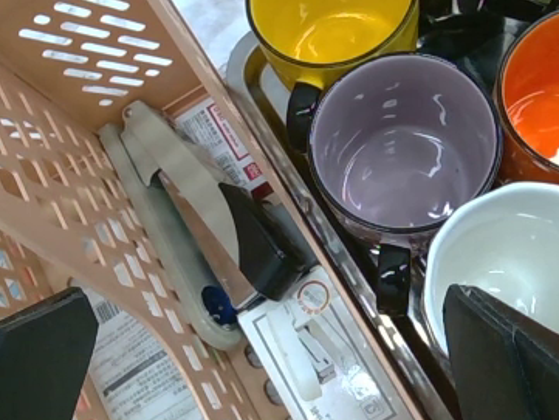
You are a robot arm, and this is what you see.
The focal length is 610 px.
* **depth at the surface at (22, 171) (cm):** 23
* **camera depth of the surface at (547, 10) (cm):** 29
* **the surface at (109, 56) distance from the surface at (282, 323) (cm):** 17
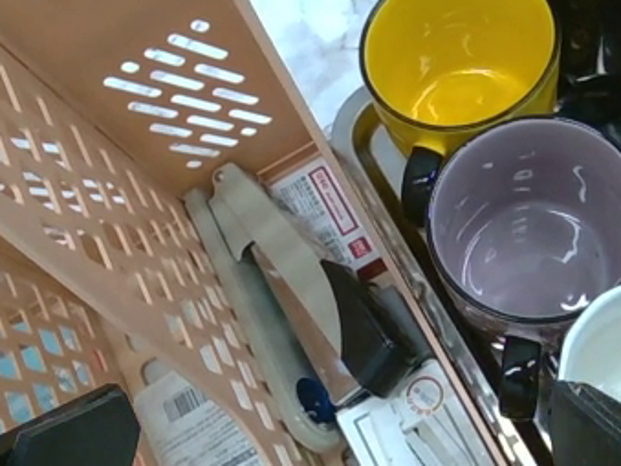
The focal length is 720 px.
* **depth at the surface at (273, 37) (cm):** 46
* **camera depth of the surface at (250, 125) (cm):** 36
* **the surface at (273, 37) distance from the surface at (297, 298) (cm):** 19
